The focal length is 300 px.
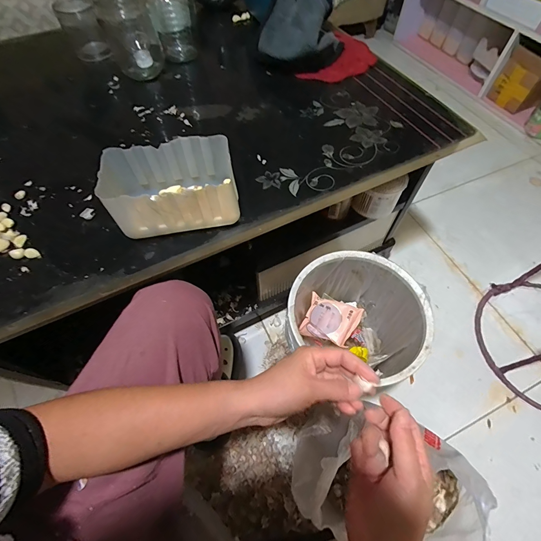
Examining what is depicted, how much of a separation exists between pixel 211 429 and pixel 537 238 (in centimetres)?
114.5

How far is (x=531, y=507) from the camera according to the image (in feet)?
2.122

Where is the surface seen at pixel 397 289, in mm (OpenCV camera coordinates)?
(261, 39, 625)

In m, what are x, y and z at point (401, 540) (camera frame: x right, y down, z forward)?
(0.099, 0.204, 0.229)

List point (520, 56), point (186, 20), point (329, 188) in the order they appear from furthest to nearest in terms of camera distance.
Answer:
1. point (520, 56)
2. point (186, 20)
3. point (329, 188)

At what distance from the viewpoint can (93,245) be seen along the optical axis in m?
0.430

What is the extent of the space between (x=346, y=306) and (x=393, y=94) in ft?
1.435

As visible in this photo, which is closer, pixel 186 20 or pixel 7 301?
pixel 7 301

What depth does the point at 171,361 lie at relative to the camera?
345 mm

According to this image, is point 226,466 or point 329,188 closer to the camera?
point 329,188

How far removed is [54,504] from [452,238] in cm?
112.3

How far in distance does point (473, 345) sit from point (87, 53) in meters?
1.180

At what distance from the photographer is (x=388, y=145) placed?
52.7 centimetres

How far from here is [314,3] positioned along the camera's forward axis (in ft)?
1.797

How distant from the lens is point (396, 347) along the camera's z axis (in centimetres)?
61.8

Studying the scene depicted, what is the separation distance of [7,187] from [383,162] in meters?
0.618

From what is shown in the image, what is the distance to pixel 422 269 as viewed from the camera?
0.930 m

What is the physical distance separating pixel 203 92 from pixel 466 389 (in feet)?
3.455

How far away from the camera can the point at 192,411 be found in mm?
286

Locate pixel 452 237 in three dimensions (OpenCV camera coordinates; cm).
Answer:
(59.9, -10.9, 100.0)

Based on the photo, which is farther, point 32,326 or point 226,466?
point 226,466

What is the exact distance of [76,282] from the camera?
401 mm

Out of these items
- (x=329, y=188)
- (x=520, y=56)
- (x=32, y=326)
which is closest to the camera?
(x=32, y=326)
